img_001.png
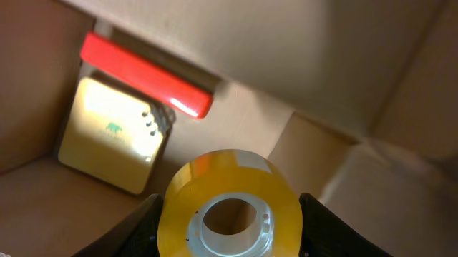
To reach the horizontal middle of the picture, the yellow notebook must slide right.
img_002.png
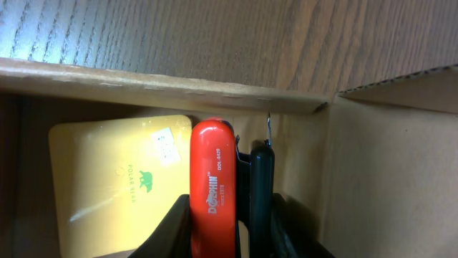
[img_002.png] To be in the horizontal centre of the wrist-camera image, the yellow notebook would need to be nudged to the right.
